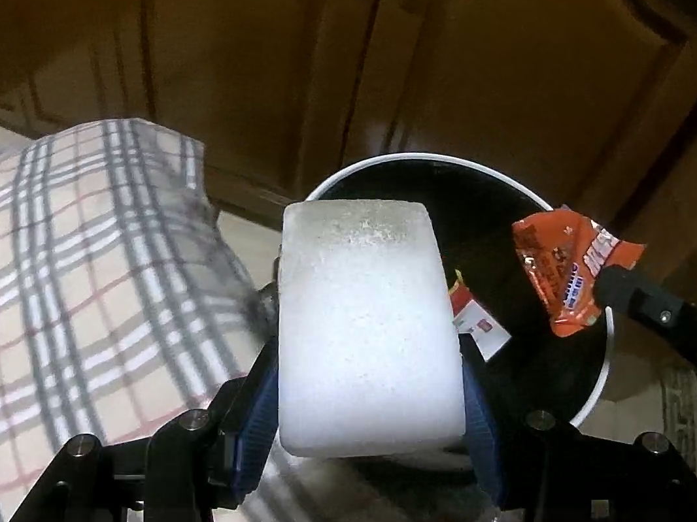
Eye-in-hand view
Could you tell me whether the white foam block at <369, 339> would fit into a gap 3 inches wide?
yes
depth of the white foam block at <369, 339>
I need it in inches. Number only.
3.9
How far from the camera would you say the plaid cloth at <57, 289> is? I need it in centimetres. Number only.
17.5
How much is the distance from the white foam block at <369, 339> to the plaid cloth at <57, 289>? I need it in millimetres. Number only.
189
